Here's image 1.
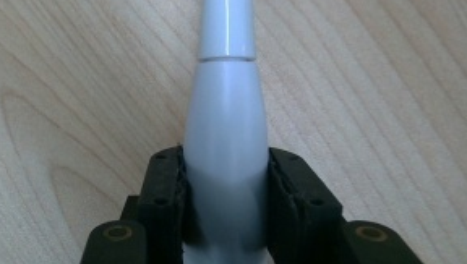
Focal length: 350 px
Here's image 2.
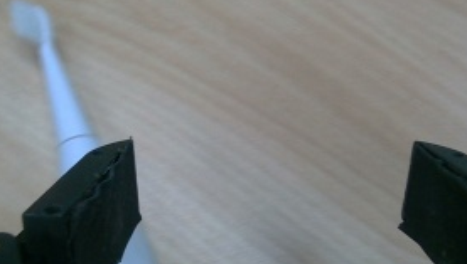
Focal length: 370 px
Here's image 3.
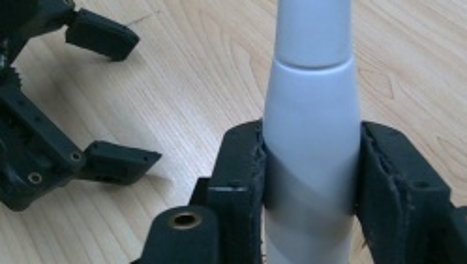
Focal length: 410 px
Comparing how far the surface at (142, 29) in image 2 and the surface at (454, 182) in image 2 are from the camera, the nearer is the surface at (454, 182) in image 2.
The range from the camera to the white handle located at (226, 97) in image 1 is 8.2 cm.
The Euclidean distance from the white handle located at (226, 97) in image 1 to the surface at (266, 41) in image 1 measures 4.0 cm.
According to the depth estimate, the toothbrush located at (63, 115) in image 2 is 15.0 cm from the camera.
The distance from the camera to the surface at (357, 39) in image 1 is 11.7 cm.
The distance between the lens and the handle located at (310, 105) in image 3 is 8.0 cm.
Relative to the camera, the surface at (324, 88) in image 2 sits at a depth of 18.8 cm.
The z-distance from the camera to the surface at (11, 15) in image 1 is 10.6 cm.
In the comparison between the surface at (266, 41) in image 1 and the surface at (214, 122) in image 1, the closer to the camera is the surface at (214, 122) in image 1.
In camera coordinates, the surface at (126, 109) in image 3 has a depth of 26.8 cm.
